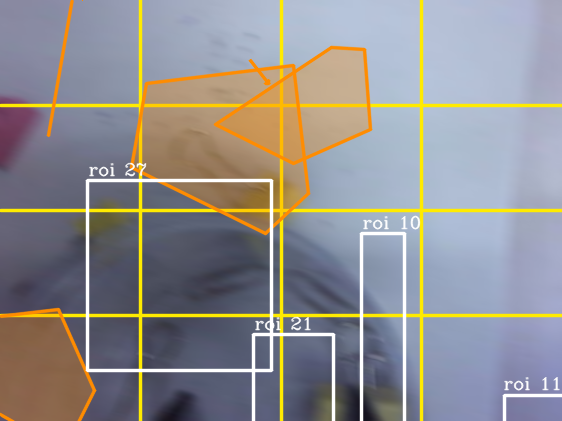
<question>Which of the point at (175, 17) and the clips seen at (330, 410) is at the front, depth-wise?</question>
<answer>The clips seen at (330, 410) sits closer.</answer>
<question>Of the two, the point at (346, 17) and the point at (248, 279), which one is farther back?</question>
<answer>That's the point at (346, 17).</answer>
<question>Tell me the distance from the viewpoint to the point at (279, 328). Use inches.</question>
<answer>About 6.9 inches from the camera.</answer>
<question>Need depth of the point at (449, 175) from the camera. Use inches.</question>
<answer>Roughly 7.3 inches from the viewpoint.</answer>
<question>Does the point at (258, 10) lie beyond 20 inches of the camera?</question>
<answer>No</answer>
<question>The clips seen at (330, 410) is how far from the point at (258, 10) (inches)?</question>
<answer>They're about 6.3 inches apart.</answer>
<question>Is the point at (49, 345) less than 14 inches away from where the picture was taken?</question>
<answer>Yes</answer>
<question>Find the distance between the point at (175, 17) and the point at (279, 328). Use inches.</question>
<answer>They're about 5.4 inches apart.</answer>
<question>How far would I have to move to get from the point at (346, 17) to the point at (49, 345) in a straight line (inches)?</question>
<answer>That's roughly 6.6 inches.</answer>
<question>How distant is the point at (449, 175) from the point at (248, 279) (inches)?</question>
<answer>I'd say 3.2 inches.</answer>
